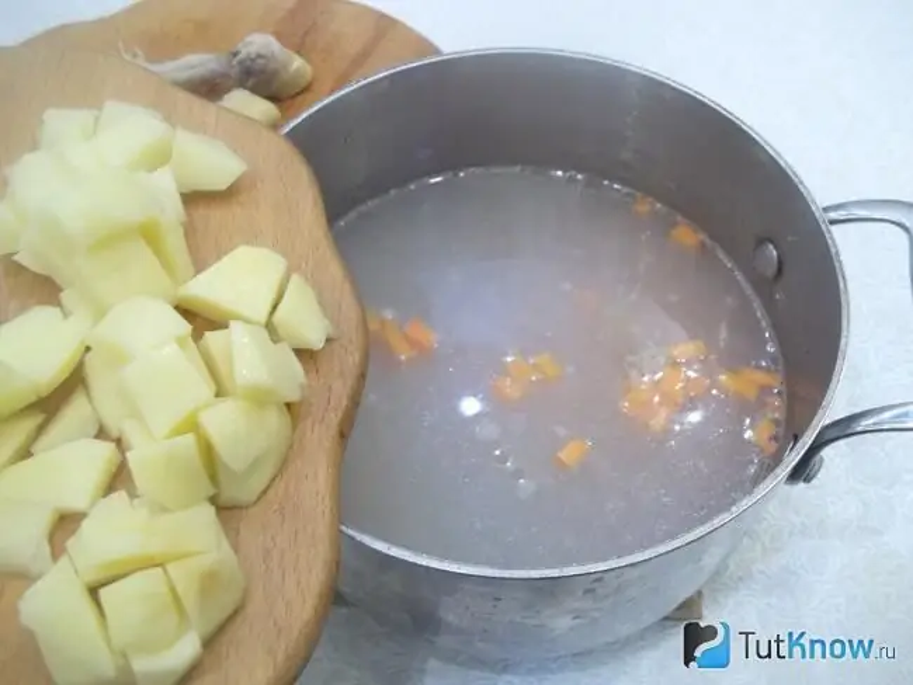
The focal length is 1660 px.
Camera-to-diced potato near (x=138, y=538) range in centimetres? Round it. Don't use digits.
fifty centimetres
Camera-to-point (x=72, y=138) range in centimetres? Round it. Don't use digits.
fifty-seven centimetres
Camera-to-peeled potato piece near (x=236, y=287) range in centimetres? Round it. Don't use digits.
fifty-five centimetres
